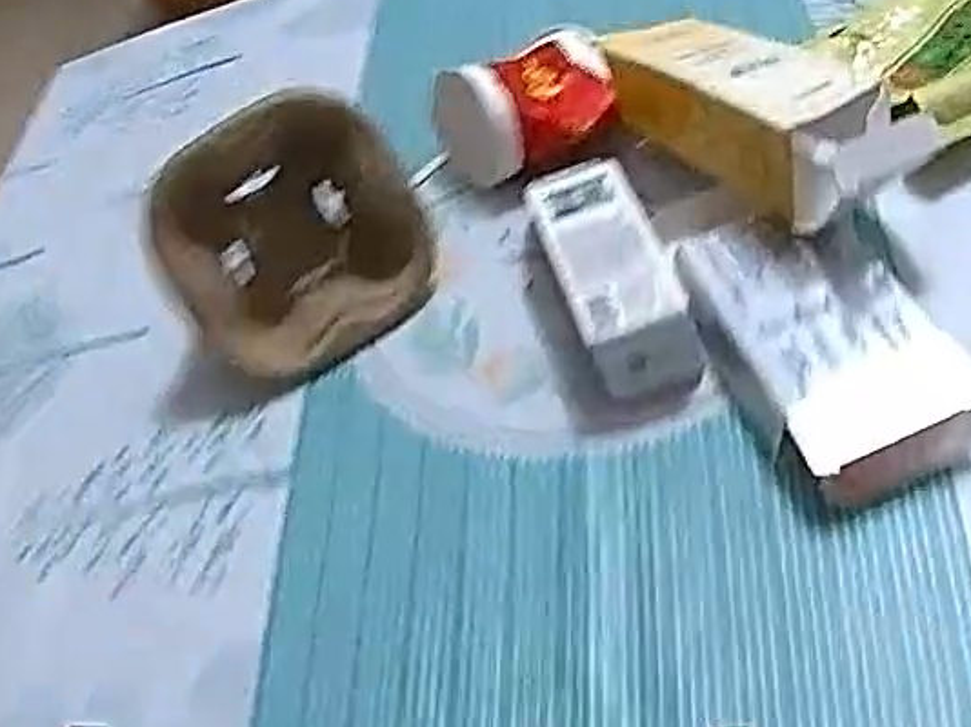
To stack the brown pulp cup carrier on top of the red paper cup, which way across the picture must the brown pulp cup carrier be moved, right or left? -> right
Cutting away the image from the bottom up, is the brown pulp cup carrier gone before the red paper cup? -> yes
